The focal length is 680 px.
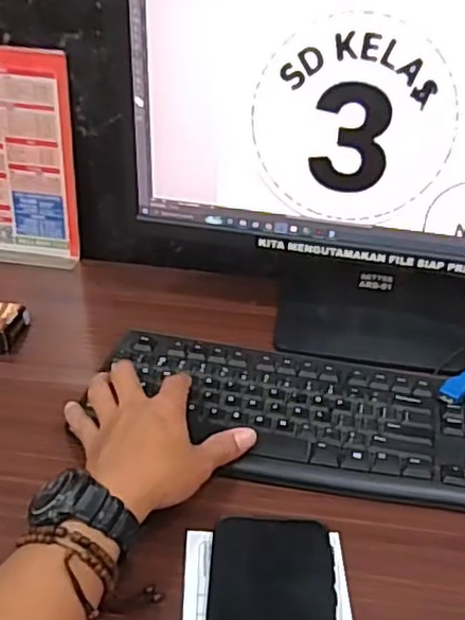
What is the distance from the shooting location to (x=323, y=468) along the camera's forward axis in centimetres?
50.6

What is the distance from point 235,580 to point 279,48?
42.6cm

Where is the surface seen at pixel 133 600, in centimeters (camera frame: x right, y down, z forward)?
(-6.3, 18.5, 41.1)

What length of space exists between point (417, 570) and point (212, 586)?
142 millimetres

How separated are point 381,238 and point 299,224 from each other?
7.9cm

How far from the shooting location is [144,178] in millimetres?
674

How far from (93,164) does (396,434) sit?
0.455 meters

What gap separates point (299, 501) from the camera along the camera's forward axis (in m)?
0.485

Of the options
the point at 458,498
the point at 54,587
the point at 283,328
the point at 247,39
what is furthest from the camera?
the point at 283,328

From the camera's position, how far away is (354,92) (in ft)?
1.973

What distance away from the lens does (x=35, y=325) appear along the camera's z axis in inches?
27.53

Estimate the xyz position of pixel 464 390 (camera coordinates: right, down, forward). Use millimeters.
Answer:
(198, 70, 568)

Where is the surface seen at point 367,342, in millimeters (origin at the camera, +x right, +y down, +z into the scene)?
(130, 34, 654)

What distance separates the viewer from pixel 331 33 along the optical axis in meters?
0.586

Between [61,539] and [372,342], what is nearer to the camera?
[61,539]

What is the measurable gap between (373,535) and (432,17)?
399mm

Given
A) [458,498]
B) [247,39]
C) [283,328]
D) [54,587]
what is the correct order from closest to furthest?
[54,587]
[458,498]
[247,39]
[283,328]

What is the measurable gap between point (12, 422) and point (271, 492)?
229 mm

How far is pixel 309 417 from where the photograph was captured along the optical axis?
0.548 m

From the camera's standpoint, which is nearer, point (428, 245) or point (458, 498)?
point (458, 498)

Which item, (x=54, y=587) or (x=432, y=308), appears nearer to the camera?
(x=54, y=587)

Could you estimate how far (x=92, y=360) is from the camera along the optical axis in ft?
2.137

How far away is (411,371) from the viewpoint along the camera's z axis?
2.001ft
